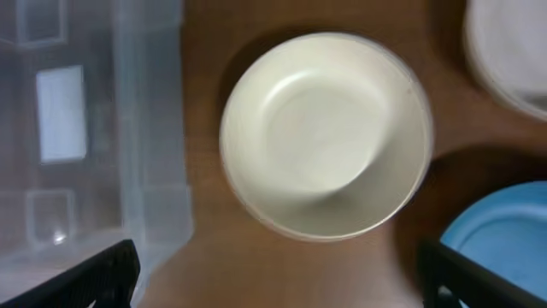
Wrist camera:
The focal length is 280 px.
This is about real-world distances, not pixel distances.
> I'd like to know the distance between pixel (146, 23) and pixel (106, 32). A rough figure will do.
0.06 metres
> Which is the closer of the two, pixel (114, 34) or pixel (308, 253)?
pixel (308, 253)
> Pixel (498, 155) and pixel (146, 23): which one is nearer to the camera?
pixel (498, 155)
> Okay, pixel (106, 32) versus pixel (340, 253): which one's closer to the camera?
pixel (340, 253)
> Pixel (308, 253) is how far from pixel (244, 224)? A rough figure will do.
0.08 metres
